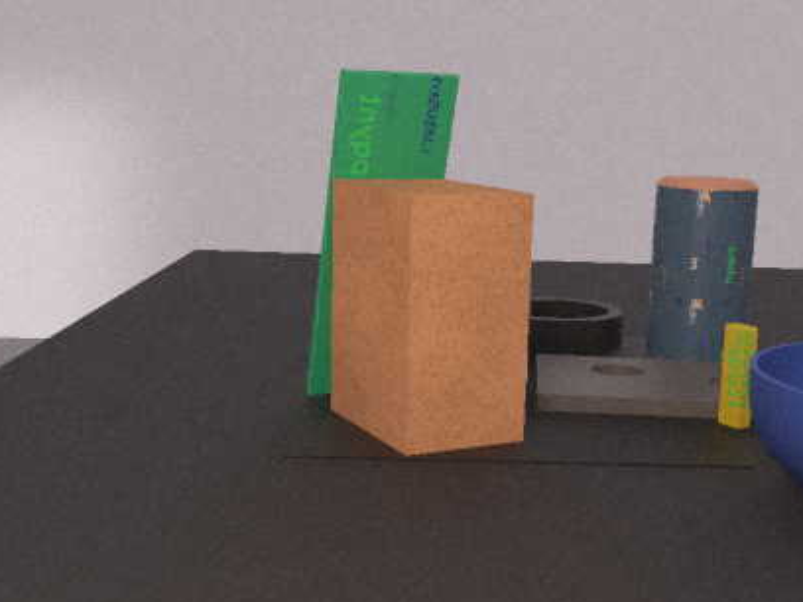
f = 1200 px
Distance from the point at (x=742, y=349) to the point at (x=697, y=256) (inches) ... 6 inches
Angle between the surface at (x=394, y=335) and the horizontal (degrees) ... 90°
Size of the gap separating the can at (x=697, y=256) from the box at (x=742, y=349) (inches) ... 5 inches
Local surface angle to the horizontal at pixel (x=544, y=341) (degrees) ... 90°
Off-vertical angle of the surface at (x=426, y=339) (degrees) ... 0°
